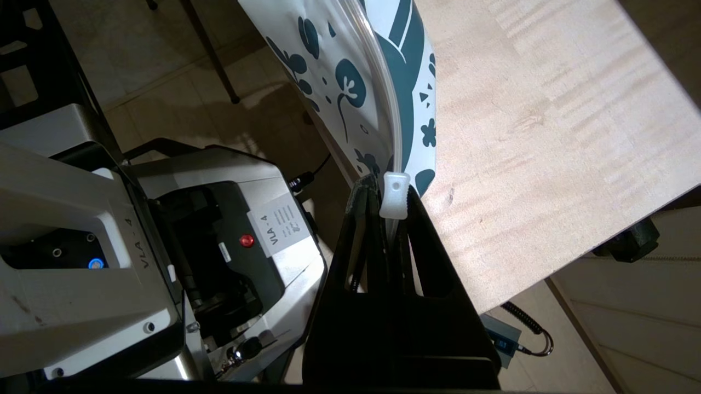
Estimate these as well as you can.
**How wide must the gripper open to fit around the label located at x=276, y=218?
1: 14.4cm
2: 20.5cm
3: 10.1cm**
3

